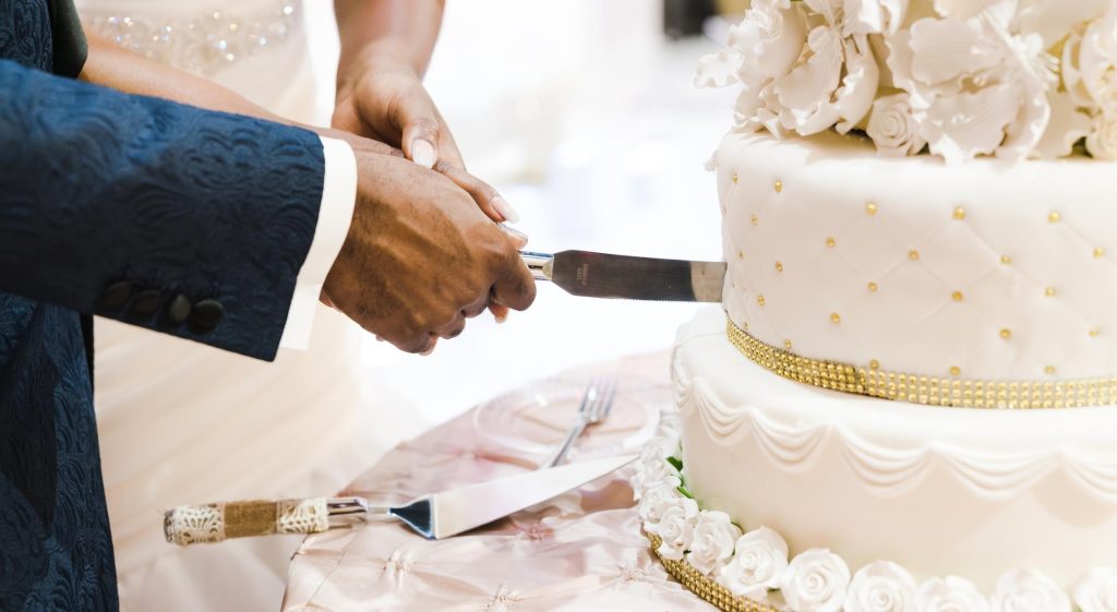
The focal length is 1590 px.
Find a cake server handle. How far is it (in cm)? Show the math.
Pixel: (262, 517)
Endpoints: (164, 526), (382, 511)
Span in the image = sqrt((382 - 164)^2 + (526 - 511)^2) = 219 px
Real span: about 12.0 cm
Distance = focal length * real span / span in the image = 1590 * 12.0 / 219 = 87.1 cm
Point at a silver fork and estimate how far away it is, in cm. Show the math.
Pixel: (587, 416)
Endpoints: (545, 468), (612, 379)
Span in the image = sqrt((612 - 545)^2 + (468 - 379)^2) = 111 px
Real span: about 7.4 cm
Distance = focal length * real span / span in the image = 1590 * 7.4 / 111 = 106.0 cm
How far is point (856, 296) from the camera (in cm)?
73.1
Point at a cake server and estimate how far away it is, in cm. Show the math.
Pixel: (358, 508)
Endpoints: (164, 531), (633, 458)
Span in the image = sqrt((633 - 164)^2 + (531 - 458)^2) = 475 px
Real span: about 26.1 cm
Distance = focal length * real span / span in the image = 1590 * 26.1 / 475 = 87.4 cm
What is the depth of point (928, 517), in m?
0.723
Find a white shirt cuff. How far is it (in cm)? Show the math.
Pixel: (322, 240)
Endpoints: (295, 347), (346, 144)
Span in the image = sqrt((346 - 295)^2 + (347 - 144)^2) = 209 px
Real span: about 9.4 cm
Distance = focal length * real span / span in the image = 1590 * 9.4 / 209 = 71.5 cm
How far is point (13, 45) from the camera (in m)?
0.756
